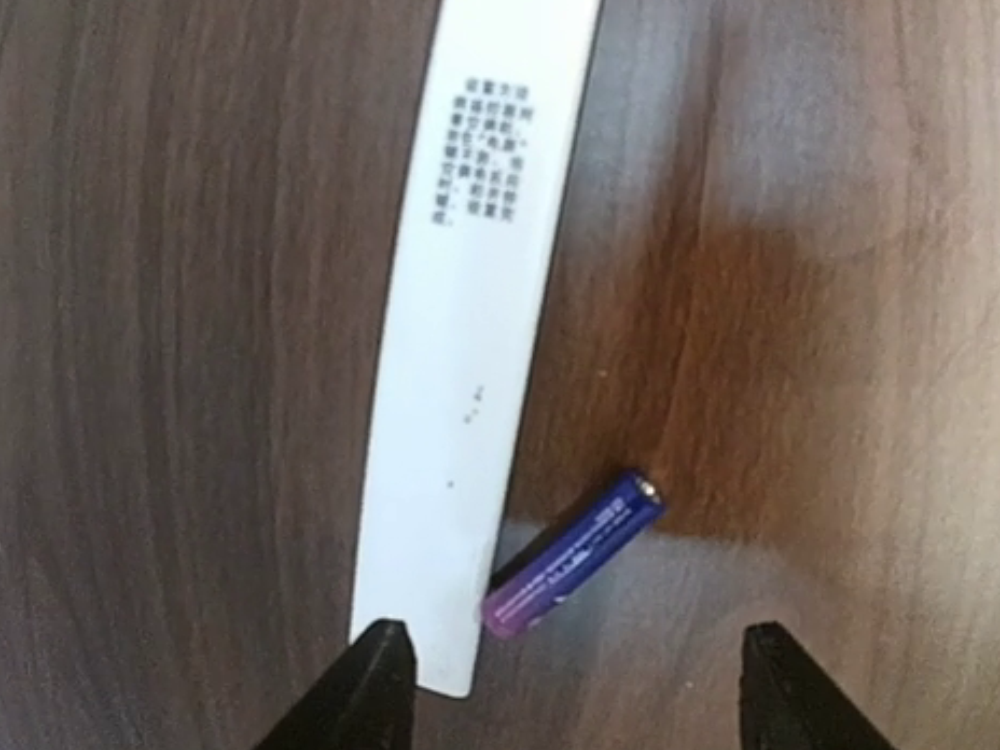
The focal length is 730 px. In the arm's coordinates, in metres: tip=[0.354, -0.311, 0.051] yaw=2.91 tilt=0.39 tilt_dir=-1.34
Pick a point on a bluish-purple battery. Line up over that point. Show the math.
Bluish-purple battery: pixel (628, 507)
Where the gripper would land: (609, 559)
Error right in the image ≈ 0.004 m
Error up in the image ≈ 0.011 m
Image right, in the arm's axes = (cos(yaw), sin(yaw)) = (cos(2.91), sin(2.91)) = (-0.973, 0.230)
Image up, in the arm's axes = (-sin(yaw), cos(yaw)) = (-0.230, -0.973)
Move = error right × image right + error up × image up = 0.004 × (-0.973, 0.230) + 0.011 × (-0.230, -0.973) = (-0.006, -0.010) m
Goal = tip + move = (0.354, -0.311) + (-0.006, -0.010) = (0.348, -0.321) m
Length of the move = √((-0.006)² + (-0.010)²) = 0.012 m
Lined up already (within 0.02 m)? 0.012 < 0.02, so yes
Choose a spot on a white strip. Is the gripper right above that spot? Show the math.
White strip: pixel (518, 14)
Where the gripper would land: (609, 559)
Error right in the image ≈ -0.017 m
Error up in the image ≈ 0.098 m
Image right, in the arm's axes = (cos(yaw), sin(yaw)) = (cos(2.91), sin(2.91)) = (-0.973, 0.230)
Image up, in the arm's axes = (-sin(yaw), cos(yaw)) = (-0.230, -0.973)
Move = error right × image right + error up × image up = -0.017 × (-0.973, 0.230) + 0.098 × (-0.230, -0.973) = (-0.006, -0.099) m
Goal = tip + move = (0.354, -0.311) + (-0.006, -0.099) = (0.348, -0.410) m
Length of the move = √((-0.006)² + (-0.099)²) = 0.099 m
Lined up (within 0.02 m)? 0.099 ≥ 0.02, so no
